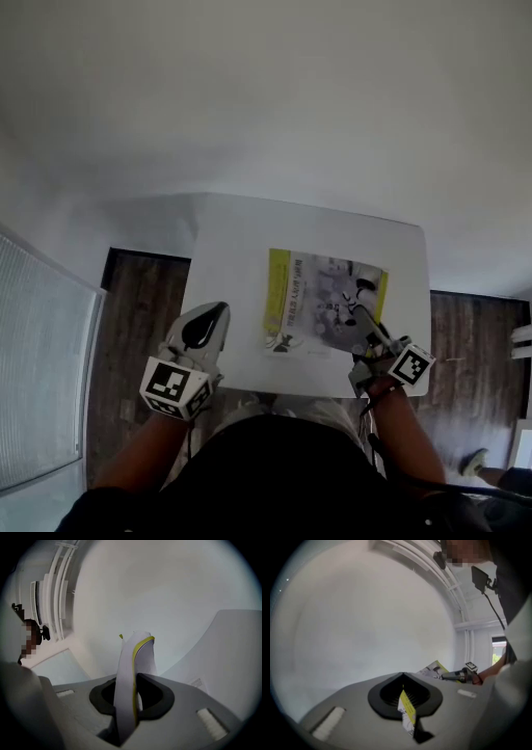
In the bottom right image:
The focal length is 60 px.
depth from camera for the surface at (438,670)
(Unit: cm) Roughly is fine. Maybe 26 cm.
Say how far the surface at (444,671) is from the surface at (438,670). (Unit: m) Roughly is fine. It's about 0.03 m.
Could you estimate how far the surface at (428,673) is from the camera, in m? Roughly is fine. Close to 0.27 m.
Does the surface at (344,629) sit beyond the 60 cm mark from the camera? No
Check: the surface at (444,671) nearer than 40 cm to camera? Yes
